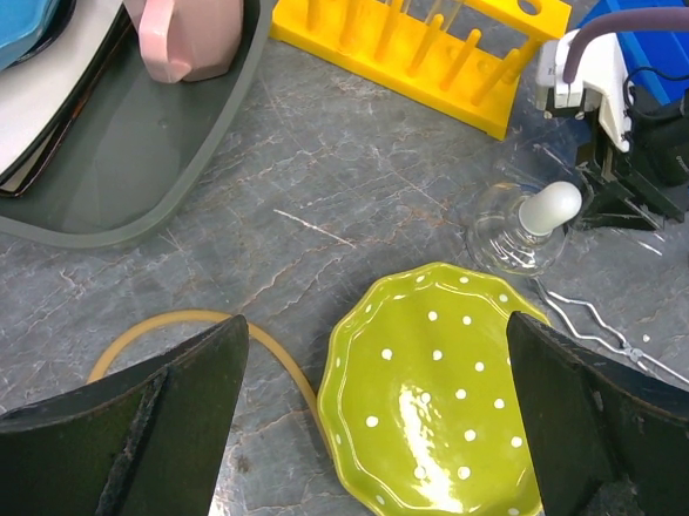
Q1. How far must the jaws travel forward to reach the level of the pink mug?
a) 230 mm b) 459 mm
A1. a)

Q2. What's the distance between the gripper's fingertips and the yellow test-tube rack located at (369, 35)?
a) 560 mm b) 344 mm
A2. b)

Q3. Measure the sideways offset of the pink mug from the jaws.
a) 123 mm to the left b) 123 mm to the right
A3. a)

